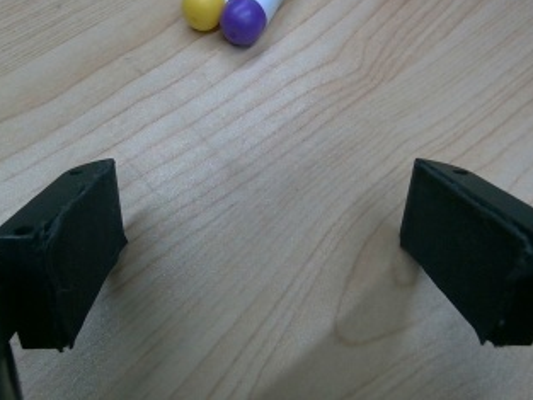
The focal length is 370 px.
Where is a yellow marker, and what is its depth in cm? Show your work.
Pixel: (208, 9)
Edge pixels: (183, 11), (222, 11)
Span in pixels = 222 − 183 = 39 px
Physical span ≈ 1.3 cm
Depth = focal length × physical span ÷ span in pixels = 370 × 1.3 ÷ 39 = 12.3 cm
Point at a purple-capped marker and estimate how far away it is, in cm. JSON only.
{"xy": [246, 29], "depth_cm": 12.0}
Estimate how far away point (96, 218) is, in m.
0.075
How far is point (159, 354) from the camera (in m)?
0.089
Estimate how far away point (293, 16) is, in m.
0.135
